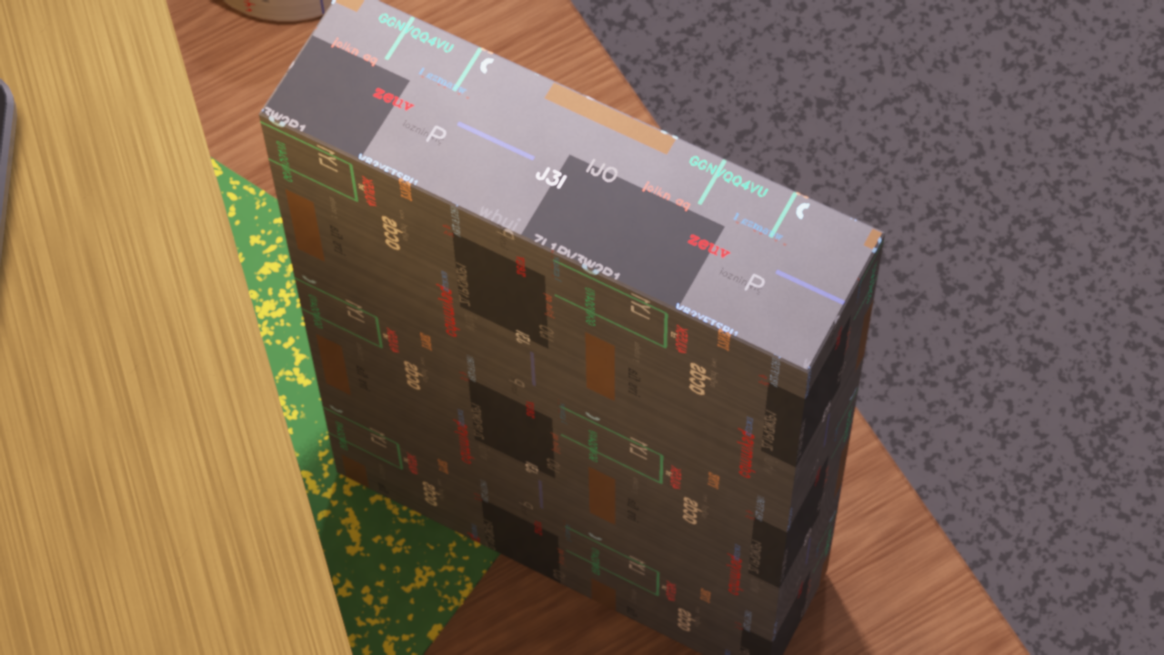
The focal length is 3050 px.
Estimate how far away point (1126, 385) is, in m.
1.917
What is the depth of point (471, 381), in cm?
106.5
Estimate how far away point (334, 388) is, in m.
1.142
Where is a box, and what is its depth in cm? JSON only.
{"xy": [570, 327], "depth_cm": 98.1}
